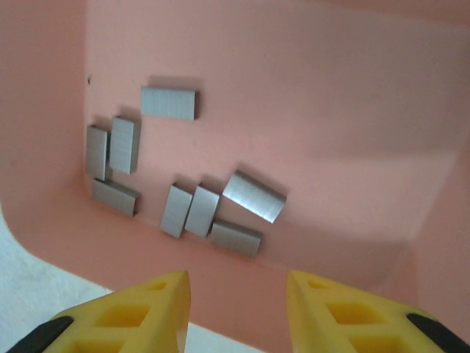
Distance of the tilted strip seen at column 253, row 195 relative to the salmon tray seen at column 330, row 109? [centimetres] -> Looks like 4.9 cm.
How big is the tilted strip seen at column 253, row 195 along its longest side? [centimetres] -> Around 2.8 cm long.
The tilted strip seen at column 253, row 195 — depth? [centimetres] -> Roughly 13.3 cm.
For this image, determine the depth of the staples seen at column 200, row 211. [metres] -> 0.145 m.
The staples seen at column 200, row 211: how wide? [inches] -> Just about 0.5 in.
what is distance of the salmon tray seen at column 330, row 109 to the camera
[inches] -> Around 4.6 in.
